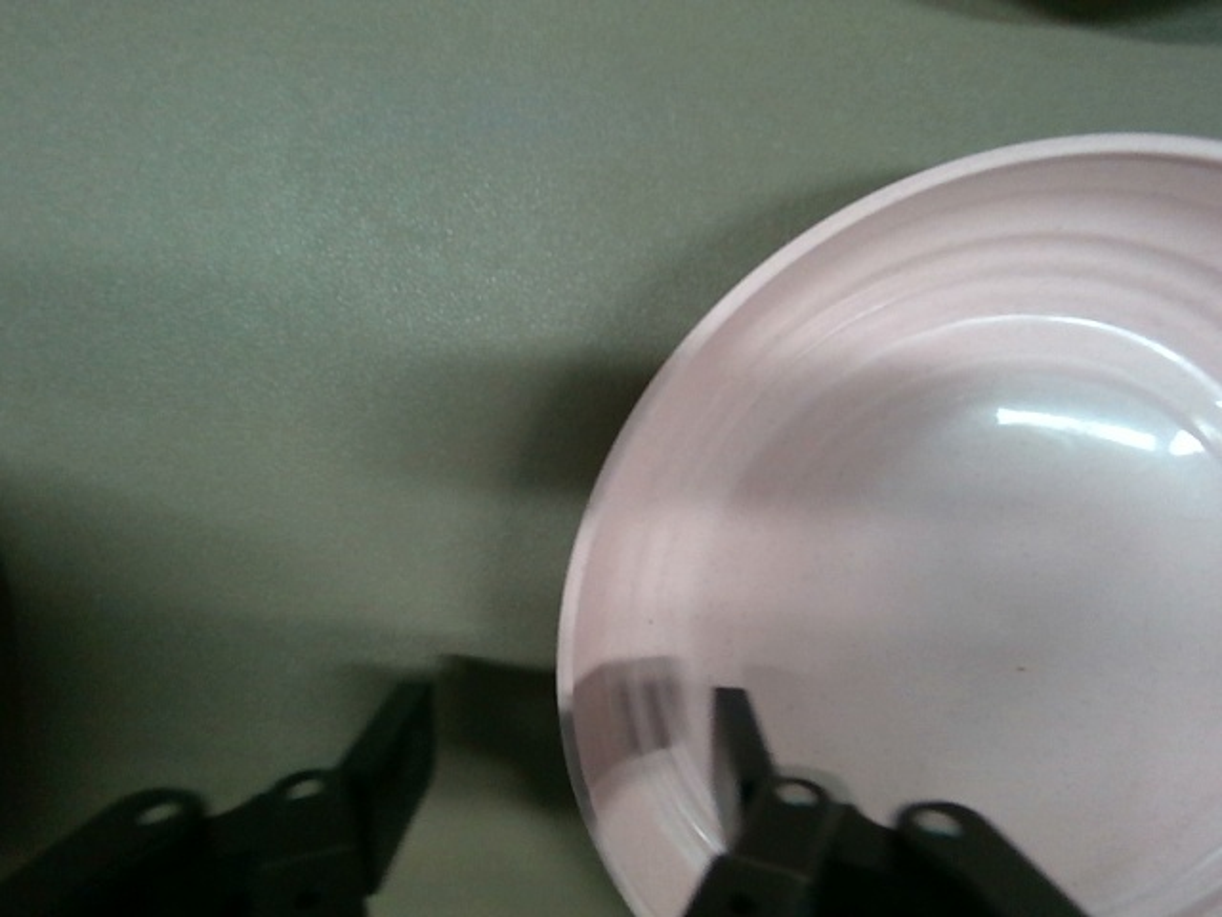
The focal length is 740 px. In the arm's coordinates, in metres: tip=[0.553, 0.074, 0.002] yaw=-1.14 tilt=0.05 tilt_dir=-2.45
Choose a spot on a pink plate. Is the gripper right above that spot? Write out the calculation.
Pink plate: pixel (936, 553)
Where the gripper would land: (570, 746)
Gap right in the image ≈ 0.082 m
Gap up in the image ≈ 0.042 m
Image right, in the arm's axes = (cos(yaw), sin(yaw)) = (cos(-1.14), sin(-1.14)) = (0.418, -0.909)
Image up, in the arm's axes = (-sin(yaw), cos(yaw)) = (0.909, 0.418)
Move = gap right × image right + gap up × image up = 0.082 × (0.418, -0.909) + 0.042 × (0.909, 0.418) = (0.072, -0.057) m
Target = tip + move = (0.553, 0.074) + (0.072, -0.057) = (0.625, 0.017) m
Length of the move = √(0.072² + (-0.057)²) = 0.092 m
Lined up (within 0.02 m)? 0.092 ≥ 0.02, so no
